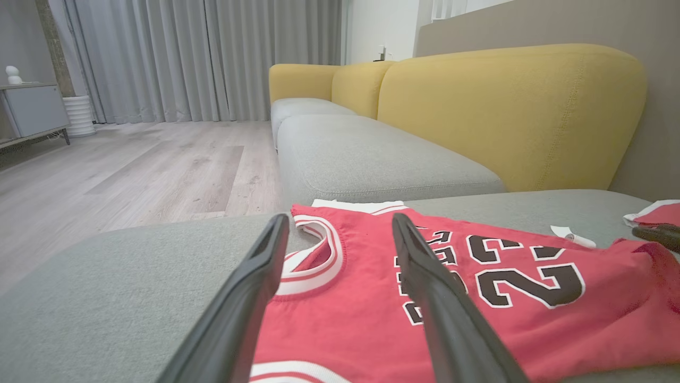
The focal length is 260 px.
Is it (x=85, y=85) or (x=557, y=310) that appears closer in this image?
(x=557, y=310)

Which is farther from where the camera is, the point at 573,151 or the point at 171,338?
the point at 573,151

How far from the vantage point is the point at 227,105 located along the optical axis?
3178 millimetres

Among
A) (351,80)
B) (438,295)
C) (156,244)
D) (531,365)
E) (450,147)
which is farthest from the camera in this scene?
(351,80)

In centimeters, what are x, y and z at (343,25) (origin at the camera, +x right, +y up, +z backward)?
(4.1, 212.4, -305.6)

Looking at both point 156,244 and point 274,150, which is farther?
point 274,150

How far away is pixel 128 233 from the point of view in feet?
1.095

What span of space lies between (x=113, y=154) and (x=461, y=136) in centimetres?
228.8

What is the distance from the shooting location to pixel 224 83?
3.074m

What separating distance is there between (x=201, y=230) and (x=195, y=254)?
0.055 meters

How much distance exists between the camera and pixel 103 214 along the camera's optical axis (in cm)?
107.8

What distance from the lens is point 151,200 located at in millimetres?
1197

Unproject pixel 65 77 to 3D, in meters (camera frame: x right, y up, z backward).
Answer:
(-2.416, 1.106, -2.134)

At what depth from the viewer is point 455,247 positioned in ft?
0.885

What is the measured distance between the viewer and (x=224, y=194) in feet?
4.249

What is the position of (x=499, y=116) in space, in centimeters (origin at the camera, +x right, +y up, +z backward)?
(46.3, 25.3, -74.4)

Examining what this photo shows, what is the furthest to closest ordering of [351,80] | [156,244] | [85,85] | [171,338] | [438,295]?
1. [85,85]
2. [351,80]
3. [156,244]
4. [171,338]
5. [438,295]

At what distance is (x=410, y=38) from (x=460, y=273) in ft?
6.178

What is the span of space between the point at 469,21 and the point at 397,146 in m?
0.943

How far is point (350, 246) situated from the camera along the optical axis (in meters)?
0.290

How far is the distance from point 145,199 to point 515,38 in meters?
1.761

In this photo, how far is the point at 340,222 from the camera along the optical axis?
31.8 cm

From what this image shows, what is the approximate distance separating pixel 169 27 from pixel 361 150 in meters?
3.251
